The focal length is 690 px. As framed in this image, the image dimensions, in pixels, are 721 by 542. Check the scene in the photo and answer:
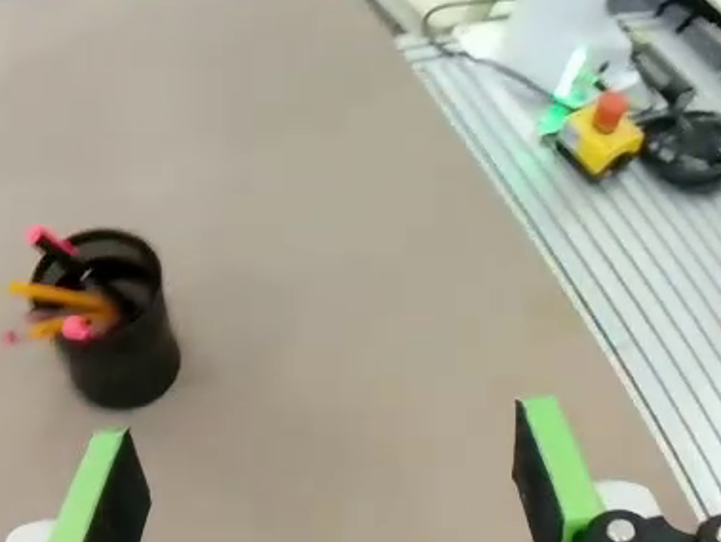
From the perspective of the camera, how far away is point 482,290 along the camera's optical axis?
0.54 metres

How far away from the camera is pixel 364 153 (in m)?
0.62

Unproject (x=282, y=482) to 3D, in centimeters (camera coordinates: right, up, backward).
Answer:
(-5.0, -13.8, -43.5)

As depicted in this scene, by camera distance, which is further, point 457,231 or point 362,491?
point 457,231

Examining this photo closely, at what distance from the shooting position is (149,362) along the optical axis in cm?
41.6

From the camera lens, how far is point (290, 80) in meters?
0.67

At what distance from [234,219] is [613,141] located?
48.9 centimetres

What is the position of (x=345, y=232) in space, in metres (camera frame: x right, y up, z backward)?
(-0.012, 0.031, -0.560)

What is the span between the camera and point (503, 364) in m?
0.50

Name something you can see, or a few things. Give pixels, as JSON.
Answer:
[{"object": "holder", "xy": [124, 326]}]

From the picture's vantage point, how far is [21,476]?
0.41 metres

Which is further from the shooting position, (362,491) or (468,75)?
(468,75)

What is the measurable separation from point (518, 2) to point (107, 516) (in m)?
0.87

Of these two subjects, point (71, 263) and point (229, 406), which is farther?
point (229, 406)

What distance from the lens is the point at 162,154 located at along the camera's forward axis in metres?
0.59

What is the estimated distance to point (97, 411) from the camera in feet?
1.46

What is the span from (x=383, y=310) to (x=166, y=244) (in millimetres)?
179

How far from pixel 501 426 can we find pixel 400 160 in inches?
10.27
